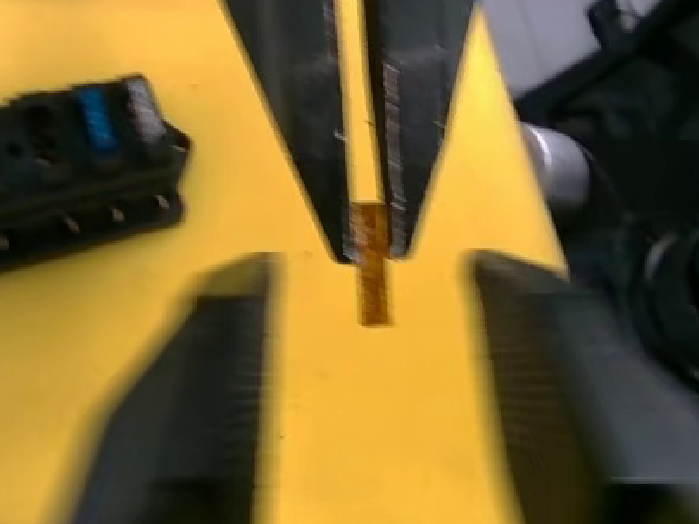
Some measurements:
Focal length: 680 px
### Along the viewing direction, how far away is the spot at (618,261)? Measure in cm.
39.2cm

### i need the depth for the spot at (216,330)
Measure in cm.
7.6cm

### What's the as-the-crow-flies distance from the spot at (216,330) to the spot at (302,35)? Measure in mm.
40mm

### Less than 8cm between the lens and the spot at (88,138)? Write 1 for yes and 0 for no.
0

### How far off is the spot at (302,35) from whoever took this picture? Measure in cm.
8.7cm

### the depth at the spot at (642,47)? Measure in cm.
61.2cm

